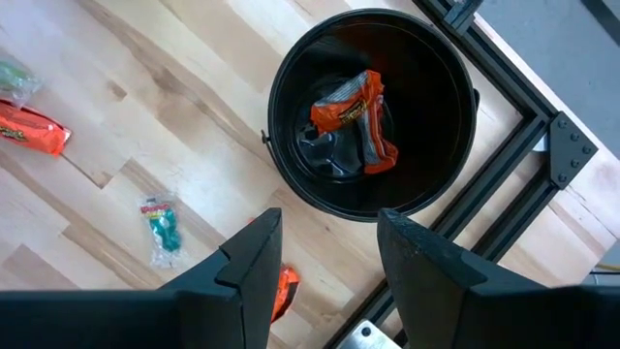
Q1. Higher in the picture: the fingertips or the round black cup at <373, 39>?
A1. the round black cup at <373, 39>

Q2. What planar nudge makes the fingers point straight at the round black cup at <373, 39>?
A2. right 40 millimetres and up 67 millimetres

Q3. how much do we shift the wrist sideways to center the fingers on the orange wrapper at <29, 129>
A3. left 265 millimetres

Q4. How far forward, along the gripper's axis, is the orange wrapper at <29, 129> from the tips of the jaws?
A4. 183 millimetres

